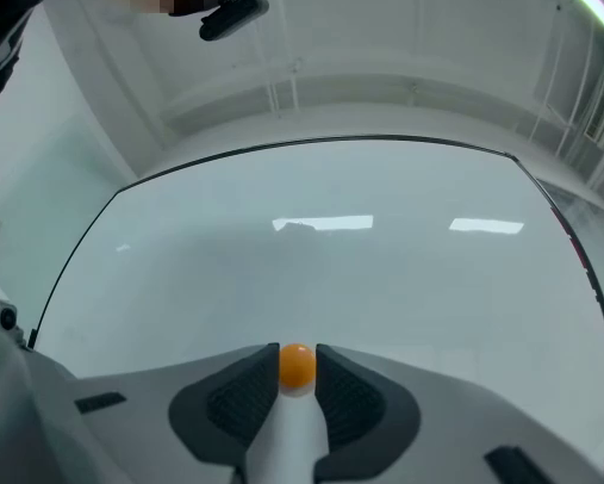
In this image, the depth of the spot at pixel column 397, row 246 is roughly 6.6 inches.
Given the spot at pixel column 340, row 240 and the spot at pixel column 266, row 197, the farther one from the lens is the spot at pixel column 266, row 197.
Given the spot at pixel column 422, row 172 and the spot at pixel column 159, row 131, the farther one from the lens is the spot at pixel column 159, row 131.
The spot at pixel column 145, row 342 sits 5.5 inches from the camera.
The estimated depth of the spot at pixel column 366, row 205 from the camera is 8.2 inches.
